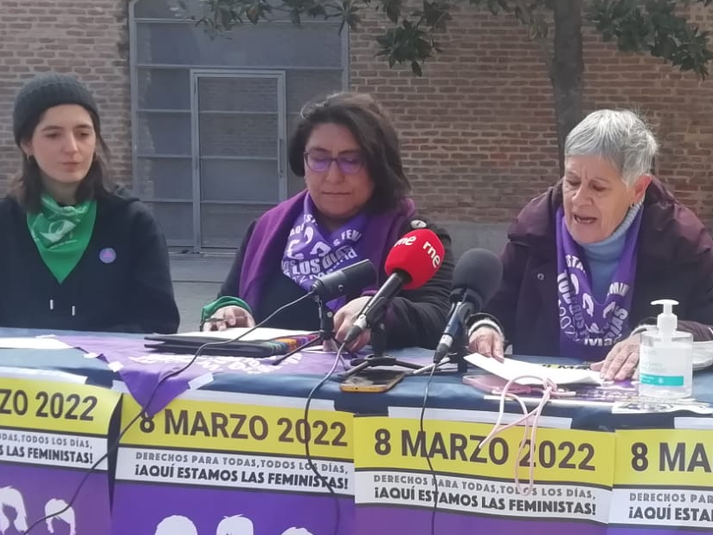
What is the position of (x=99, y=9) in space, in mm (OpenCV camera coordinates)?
(-3248, -3316, 16912)

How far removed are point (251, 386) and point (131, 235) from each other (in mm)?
1271

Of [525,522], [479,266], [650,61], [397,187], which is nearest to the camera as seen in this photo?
[525,522]

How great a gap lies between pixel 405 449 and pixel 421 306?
0.73 meters

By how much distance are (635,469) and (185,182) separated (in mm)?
14936

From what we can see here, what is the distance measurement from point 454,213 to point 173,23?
14.5ft

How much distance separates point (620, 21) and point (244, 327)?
9.55m

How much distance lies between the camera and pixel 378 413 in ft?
9.71

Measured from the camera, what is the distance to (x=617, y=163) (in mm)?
3457

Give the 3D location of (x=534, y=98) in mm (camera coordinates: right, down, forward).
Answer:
(2233, -2126, 15715)

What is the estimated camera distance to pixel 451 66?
15.9m

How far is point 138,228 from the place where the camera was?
4.29 meters

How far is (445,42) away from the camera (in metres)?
15.8

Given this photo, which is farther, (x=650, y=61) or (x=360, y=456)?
(x=650, y=61)

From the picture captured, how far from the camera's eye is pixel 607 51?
15480 mm

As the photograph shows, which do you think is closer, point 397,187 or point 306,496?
point 306,496

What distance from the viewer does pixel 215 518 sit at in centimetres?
320

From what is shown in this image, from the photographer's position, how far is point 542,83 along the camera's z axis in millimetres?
15659

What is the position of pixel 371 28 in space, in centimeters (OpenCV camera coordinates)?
(21, -302, 1609)

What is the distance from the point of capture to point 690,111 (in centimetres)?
1540

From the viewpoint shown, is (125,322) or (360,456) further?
(125,322)

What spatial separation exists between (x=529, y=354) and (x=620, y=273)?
1.35 ft

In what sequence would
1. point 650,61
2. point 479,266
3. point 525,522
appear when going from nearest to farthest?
point 525,522 → point 479,266 → point 650,61
